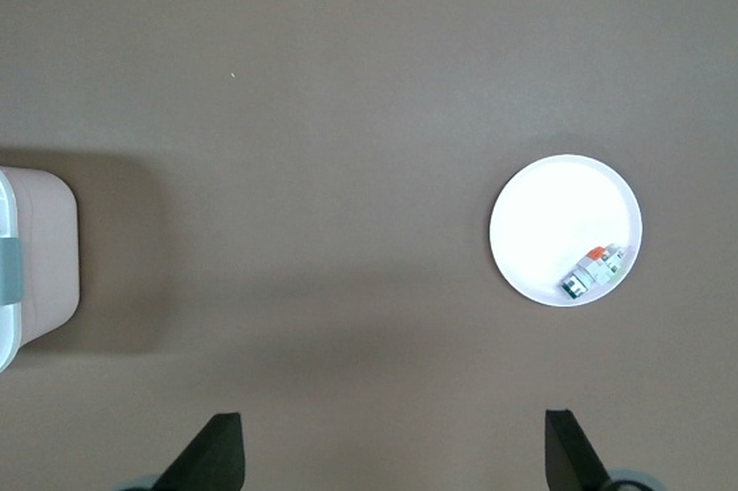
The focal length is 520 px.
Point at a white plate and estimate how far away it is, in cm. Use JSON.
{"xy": [567, 205], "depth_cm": 62.9}
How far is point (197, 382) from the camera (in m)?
0.659
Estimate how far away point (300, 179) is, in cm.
63.3
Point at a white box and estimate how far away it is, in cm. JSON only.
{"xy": [40, 264], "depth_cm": 54.9}
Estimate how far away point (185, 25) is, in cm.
61.4
